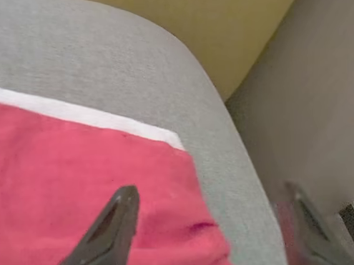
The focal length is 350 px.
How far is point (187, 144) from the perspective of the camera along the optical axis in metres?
0.25

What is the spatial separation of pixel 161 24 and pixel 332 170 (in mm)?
321

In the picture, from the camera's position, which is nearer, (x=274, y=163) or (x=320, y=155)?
(x=320, y=155)

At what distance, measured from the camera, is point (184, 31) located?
45.6cm

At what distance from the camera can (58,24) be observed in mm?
293

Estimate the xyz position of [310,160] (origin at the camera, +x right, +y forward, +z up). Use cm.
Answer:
(19.7, 50.9, -4.2)

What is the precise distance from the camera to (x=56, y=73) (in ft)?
0.83

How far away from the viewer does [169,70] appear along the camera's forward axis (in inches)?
12.27

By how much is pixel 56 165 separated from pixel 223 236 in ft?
0.34

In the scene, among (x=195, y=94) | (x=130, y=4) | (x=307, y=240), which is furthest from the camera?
(x=130, y=4)

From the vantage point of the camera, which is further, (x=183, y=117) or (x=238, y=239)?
(x=183, y=117)

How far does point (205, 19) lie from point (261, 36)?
0.335ft

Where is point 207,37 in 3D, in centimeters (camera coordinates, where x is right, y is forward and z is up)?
(4.1, 47.6, 12.4)

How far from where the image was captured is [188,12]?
43.7 centimetres

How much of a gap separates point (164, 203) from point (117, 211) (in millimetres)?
107

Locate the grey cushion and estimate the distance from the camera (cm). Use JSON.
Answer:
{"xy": [31, 24], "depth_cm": 27.9}

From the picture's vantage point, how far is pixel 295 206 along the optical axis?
8.9 centimetres

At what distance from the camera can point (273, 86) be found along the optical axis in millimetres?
569
